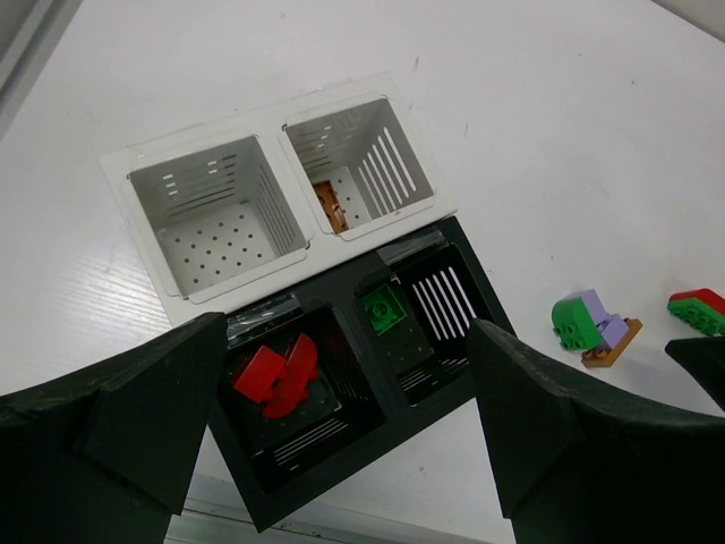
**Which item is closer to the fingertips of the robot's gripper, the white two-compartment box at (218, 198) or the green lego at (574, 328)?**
The white two-compartment box.

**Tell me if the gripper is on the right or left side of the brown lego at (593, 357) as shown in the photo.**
Left.

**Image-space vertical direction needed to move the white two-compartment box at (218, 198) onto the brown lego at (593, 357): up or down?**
Down.

